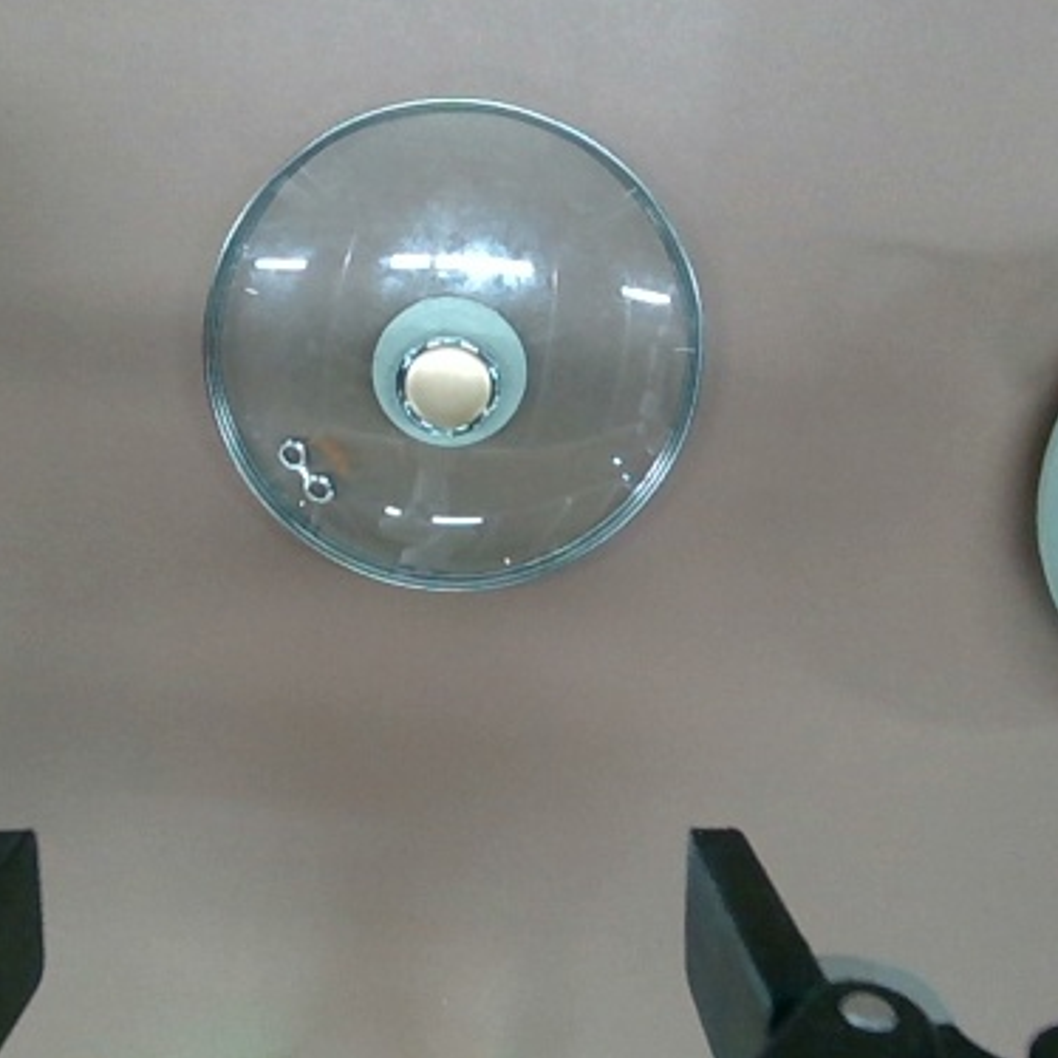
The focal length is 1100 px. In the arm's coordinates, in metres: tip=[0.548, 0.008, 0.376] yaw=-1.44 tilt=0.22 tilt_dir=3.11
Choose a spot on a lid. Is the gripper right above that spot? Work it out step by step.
Lid: pixel (456, 326)
Spot straight below the gripper: (437, 359)
Error right in the picture: about 0.008 m
Error up in the picture: about 0.010 m
Picture right, in the arm's axes = (cos(yaw), sin(yaw)) = (cos(-1.44), sin(-1.44)) = (0.130, -0.991)
Picture up, in the arm's axes = (-sin(yaw), cos(yaw)) = (0.991, 0.130)
Move = error right * picture right + error up * picture up = 0.008 * (0.130, -0.991) + 0.010 * (0.991, 0.130) = (0.011, -0.007) m
Goal = tip + move = (0.548, 0.008) + (0.011, -0.007) = (0.559, 0.001) m
Distance to move = sqrt(0.011^2 + (-0.007)^2) = 0.013 m
Lined up (within 0.02 m)? 0.013 < 0.02, so yes
